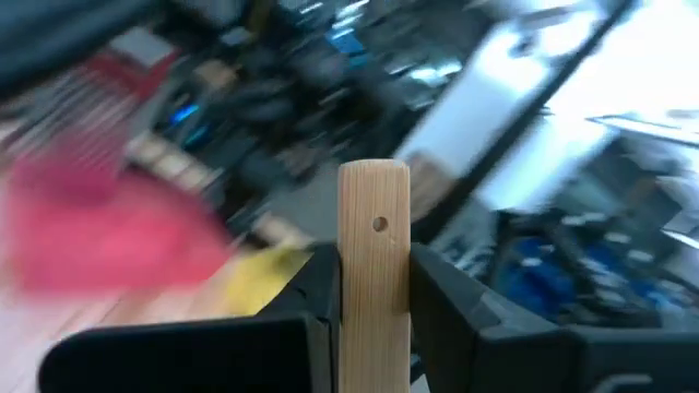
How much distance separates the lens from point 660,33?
2.634 m

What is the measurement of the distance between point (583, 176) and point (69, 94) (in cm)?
482.6

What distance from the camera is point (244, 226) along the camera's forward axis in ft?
2.426

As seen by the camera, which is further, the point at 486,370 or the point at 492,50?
the point at 492,50

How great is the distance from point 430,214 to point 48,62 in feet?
2.147

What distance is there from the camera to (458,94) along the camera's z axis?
406.4 centimetres

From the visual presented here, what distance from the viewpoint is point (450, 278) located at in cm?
8.0

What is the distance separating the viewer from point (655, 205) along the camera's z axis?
4.144 metres

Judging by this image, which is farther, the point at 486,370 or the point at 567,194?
the point at 567,194

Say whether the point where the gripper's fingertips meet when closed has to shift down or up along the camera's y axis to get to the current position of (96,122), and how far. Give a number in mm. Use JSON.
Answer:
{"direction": "up", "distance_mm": 132}

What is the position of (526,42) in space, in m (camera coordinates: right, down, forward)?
(1.947, -1.753, 3.895)

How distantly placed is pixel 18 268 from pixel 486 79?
436.2 cm

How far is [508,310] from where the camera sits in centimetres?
6.6

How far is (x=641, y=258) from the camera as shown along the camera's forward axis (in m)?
4.240

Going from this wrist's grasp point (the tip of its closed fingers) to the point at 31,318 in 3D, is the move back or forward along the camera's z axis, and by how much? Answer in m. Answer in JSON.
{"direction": "forward", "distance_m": 0.255}

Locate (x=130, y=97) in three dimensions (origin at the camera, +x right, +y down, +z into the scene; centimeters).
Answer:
(-32.5, -15.0, 51.5)

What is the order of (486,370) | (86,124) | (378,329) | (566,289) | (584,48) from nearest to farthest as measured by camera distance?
(486,370), (378,329), (86,124), (584,48), (566,289)

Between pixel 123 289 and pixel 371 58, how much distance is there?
375.1 centimetres

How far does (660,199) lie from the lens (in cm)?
412.9

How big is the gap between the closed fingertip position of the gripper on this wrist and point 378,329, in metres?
0.023

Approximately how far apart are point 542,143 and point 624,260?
1808mm

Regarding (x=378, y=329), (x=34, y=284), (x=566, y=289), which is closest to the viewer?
(x=378, y=329)

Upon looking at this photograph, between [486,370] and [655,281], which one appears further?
[655,281]

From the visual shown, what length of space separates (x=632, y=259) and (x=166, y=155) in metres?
5.225

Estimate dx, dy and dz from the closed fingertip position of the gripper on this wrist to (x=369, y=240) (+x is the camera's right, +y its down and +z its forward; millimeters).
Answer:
(-4, -6, 5)

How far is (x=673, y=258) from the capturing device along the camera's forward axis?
165.52 inches

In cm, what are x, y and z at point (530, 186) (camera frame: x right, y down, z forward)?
(212.9, -16.2, 419.9)
